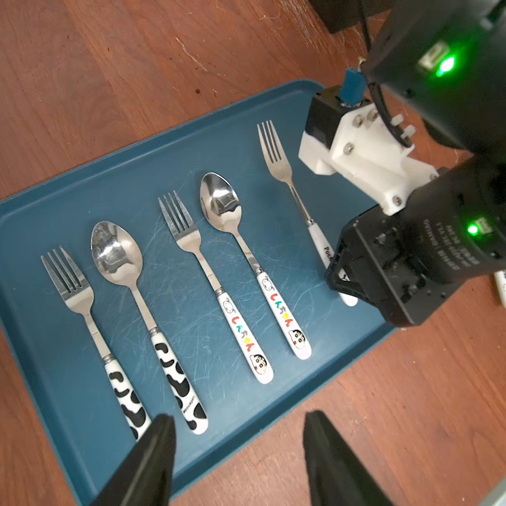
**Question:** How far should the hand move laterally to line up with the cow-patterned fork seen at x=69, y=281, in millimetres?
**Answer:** 148 millimetres left

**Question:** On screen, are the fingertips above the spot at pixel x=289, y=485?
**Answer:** yes

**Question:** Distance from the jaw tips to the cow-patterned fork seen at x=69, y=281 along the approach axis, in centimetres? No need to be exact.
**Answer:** 14 centimetres

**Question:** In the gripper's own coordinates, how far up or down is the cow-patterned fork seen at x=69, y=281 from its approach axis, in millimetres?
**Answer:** 39 millimetres down

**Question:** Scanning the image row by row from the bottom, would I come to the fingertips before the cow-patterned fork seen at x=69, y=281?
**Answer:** yes

